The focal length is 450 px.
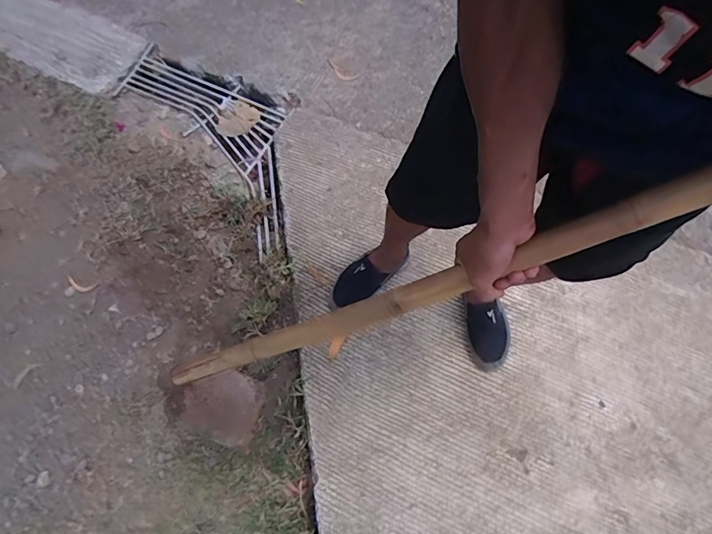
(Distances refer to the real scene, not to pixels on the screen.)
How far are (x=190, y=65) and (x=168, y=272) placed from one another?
2.371ft

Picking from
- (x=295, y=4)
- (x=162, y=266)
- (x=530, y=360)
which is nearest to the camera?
(x=530, y=360)

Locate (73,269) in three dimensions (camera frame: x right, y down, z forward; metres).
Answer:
(-0.777, 0.007, 1.269)

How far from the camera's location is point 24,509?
106.0cm

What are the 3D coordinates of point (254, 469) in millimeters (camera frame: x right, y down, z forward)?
(-243, 488, 1098)

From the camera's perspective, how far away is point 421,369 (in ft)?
3.740

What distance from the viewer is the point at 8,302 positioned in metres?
1.215

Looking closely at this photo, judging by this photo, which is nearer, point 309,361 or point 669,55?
point 669,55

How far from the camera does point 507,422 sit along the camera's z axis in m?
1.071

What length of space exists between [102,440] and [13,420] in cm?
22.0

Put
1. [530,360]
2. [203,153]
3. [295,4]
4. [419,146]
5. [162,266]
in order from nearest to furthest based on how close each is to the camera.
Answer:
[419,146], [530,360], [162,266], [203,153], [295,4]

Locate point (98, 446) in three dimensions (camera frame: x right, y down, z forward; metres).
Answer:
(-0.628, 0.438, 1.124)

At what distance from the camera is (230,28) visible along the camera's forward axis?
1558 mm

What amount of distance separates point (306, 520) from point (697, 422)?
946 mm

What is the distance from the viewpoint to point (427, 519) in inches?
39.31

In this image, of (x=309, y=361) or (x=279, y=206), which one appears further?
(x=279, y=206)

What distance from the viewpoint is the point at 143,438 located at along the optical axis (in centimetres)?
113.7

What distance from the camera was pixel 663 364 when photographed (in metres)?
1.090

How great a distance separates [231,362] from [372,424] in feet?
1.364

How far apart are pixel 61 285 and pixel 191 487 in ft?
2.127

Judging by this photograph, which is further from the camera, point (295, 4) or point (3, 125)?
point (295, 4)

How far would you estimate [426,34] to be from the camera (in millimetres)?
1490

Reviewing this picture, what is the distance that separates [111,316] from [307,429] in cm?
61.7
